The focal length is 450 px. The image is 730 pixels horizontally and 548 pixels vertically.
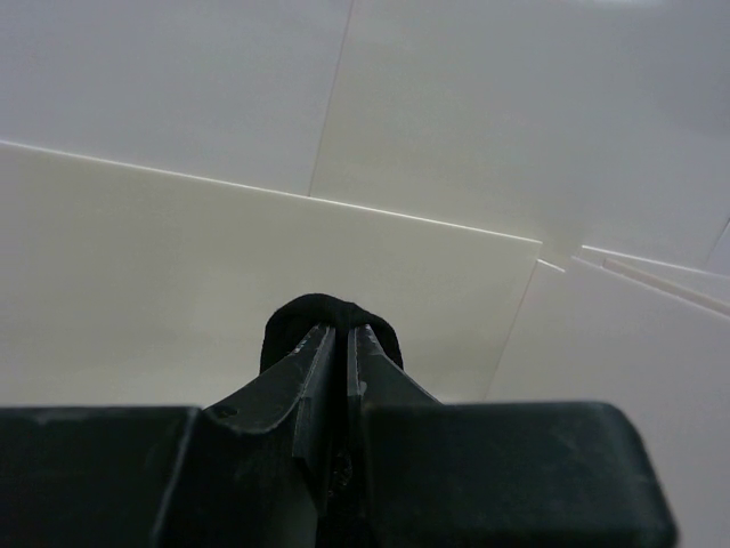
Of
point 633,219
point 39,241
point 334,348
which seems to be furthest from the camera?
point 633,219

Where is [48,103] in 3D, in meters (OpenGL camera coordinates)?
(-0.388, 0.223, -0.554)

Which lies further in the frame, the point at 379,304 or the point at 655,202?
the point at 655,202

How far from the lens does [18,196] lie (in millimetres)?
576

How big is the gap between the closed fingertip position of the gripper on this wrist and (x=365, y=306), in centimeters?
69.9

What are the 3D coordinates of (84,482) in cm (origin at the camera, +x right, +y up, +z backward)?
(-1.9, -1.4, -3.0)

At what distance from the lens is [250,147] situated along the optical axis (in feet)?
2.183

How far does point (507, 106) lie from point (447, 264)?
0.308 metres

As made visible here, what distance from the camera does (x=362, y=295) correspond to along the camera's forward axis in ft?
2.738

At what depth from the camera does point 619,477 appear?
3.0cm

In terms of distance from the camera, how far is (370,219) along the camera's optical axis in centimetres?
78.3

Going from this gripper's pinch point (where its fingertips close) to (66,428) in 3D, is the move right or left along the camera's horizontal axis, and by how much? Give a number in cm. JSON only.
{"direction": "left", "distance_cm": 1.7}

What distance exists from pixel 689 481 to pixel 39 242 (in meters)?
1.020

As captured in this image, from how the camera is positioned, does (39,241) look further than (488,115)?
No

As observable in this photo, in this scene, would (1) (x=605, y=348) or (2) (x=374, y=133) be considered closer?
(2) (x=374, y=133)

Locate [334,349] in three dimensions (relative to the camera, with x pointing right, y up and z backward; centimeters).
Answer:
(-0.6, -2.0, -13.0)

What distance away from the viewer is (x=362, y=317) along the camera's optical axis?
141mm

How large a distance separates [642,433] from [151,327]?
836mm

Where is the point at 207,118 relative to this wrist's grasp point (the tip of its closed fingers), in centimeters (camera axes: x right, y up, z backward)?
(-20.8, 24.7, -47.9)

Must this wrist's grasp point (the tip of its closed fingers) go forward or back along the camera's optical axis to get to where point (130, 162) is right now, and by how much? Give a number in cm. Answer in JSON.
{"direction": "forward", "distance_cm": 46.4}

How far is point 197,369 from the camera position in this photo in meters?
0.764

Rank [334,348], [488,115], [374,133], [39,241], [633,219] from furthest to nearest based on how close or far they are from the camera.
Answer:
[633,219]
[488,115]
[374,133]
[39,241]
[334,348]

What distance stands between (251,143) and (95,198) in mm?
230

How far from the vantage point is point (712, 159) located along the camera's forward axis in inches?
42.14

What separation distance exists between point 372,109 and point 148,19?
1.090 ft

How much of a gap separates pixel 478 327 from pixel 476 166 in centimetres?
35.5

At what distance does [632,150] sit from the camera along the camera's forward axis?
0.958 metres
